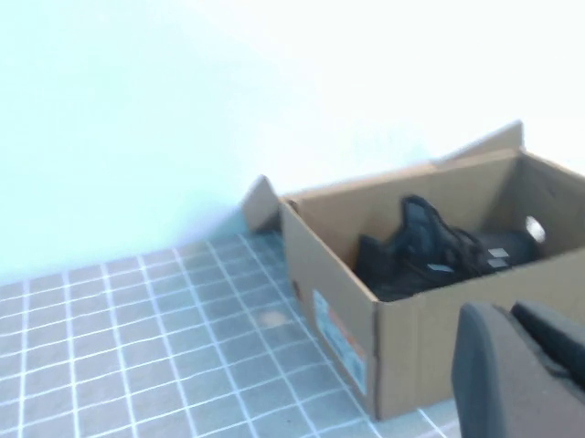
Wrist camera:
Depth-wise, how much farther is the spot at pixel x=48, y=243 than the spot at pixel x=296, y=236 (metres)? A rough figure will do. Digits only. 0.12
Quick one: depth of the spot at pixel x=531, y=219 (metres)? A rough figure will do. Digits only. 0.68
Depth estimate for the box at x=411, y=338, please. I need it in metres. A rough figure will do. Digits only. 0.45
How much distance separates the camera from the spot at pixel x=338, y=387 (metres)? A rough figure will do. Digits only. 0.53
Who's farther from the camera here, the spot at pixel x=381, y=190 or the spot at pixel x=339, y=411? spot at pixel x=381, y=190
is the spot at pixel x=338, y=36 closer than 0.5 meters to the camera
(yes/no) No
